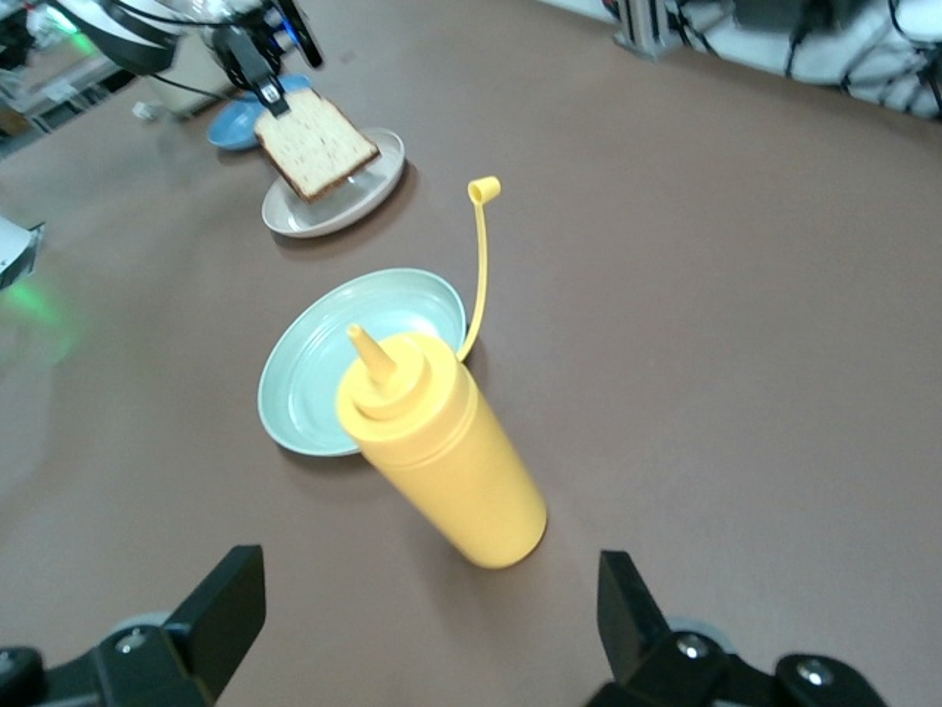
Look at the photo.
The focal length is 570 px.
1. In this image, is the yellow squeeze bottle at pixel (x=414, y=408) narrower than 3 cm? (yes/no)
no
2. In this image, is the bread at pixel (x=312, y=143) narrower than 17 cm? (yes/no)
yes
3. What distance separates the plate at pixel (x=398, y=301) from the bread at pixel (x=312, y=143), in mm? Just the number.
258
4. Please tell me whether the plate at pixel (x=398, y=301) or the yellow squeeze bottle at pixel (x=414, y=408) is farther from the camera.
plate
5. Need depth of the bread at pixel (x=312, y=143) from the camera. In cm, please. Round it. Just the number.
66
